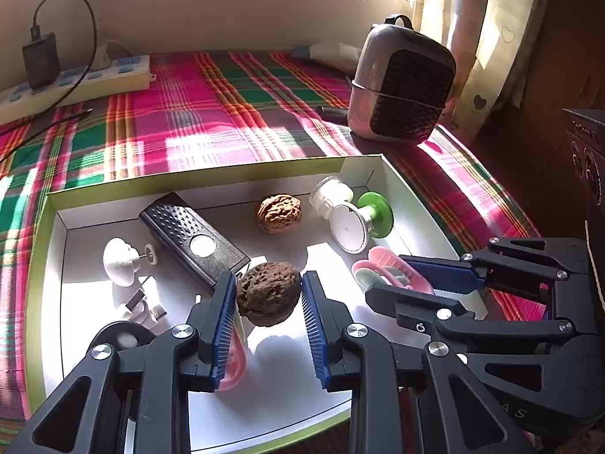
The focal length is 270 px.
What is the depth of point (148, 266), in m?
0.15
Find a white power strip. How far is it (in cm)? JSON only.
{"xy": [108, 81], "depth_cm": 25.9}
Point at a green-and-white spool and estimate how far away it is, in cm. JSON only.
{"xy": [361, 219], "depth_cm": 15.5}
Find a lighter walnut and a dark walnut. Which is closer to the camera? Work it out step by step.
Lighter walnut: pixel (280, 213), depth ~ 16.1 cm
Dark walnut: pixel (267, 299), depth ~ 10.4 cm
Compare the depths: 10.4 < 16.1
Answer: dark walnut
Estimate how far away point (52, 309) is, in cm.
10.5
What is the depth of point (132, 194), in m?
0.15
